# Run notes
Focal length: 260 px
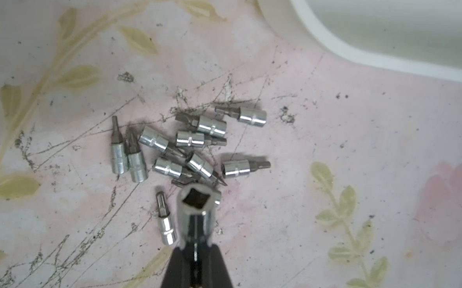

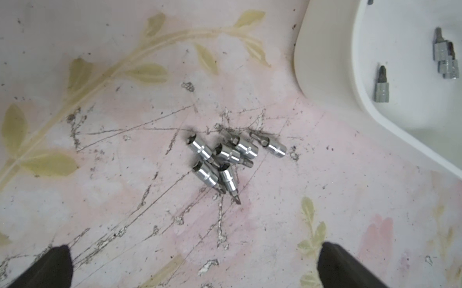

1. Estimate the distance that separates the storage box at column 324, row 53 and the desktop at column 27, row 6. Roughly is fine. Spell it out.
One hundred eighty-five millimetres.
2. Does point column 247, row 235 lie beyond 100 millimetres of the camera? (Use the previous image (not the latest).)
Yes.
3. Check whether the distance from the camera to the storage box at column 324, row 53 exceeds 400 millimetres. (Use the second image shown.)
No.
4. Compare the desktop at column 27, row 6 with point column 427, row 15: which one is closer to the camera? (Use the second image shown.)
The desktop at column 27, row 6.
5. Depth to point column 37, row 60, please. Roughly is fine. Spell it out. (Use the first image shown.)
One hundred forty-one millimetres.
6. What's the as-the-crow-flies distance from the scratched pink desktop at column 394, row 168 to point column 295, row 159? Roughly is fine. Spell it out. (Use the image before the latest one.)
Eighty millimetres.
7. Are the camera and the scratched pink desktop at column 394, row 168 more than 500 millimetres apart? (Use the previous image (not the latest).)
No.
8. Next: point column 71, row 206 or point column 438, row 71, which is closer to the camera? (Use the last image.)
Point column 71, row 206.
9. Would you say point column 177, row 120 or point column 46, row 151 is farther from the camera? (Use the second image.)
Point column 177, row 120.
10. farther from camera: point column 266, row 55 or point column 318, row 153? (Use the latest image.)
Point column 318, row 153.
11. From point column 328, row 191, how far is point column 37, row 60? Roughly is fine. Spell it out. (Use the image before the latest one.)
Two hundred fourteen millimetres.
